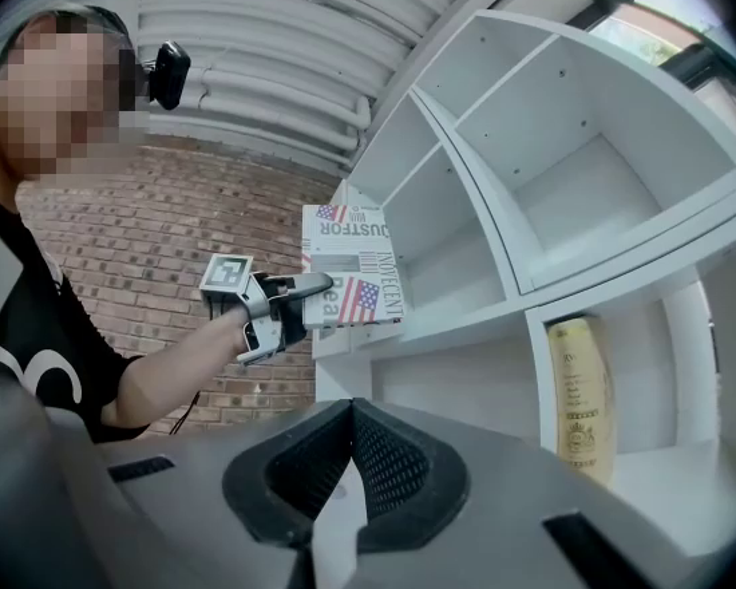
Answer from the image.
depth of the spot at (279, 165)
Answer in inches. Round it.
roughly 44in

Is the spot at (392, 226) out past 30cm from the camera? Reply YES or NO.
YES

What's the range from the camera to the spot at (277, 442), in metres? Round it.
roughly 0.06m

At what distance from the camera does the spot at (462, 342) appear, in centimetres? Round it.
roughly 42cm

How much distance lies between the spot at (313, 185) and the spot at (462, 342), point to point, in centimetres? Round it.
roughly 128cm

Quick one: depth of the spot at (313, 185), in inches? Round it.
roughly 48in

